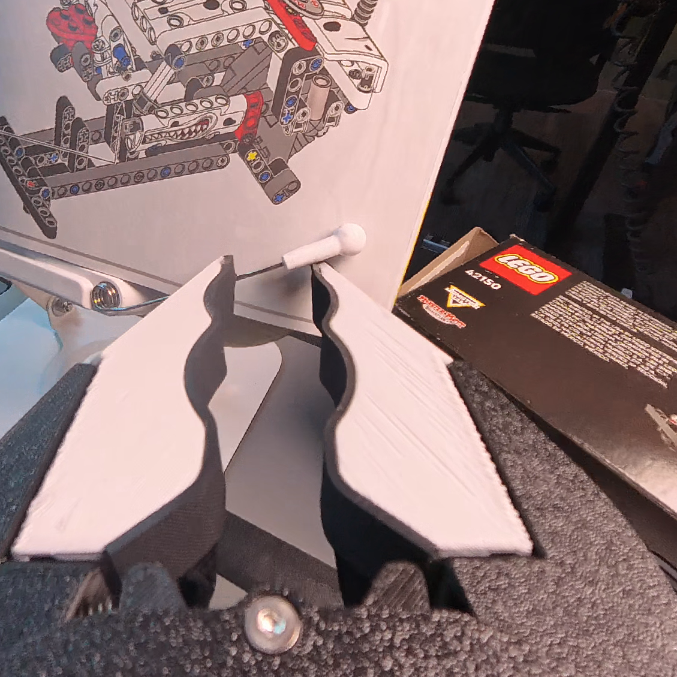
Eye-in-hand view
1. In terms of distance to the camera, which is greater: the surface at (352, 139) or the surface at (429, 457)?
the surface at (352, 139)
2. Estimate the distance between the camera and the surface at (259, 183).
147 mm
3. farther from camera: the surface at (521, 209) than the surface at (566, 474)? Yes or no?
yes
4. Give me the depth of the surface at (193, 509).
68 mm
5. please estimate depth for the surface at (335, 472)
75 mm
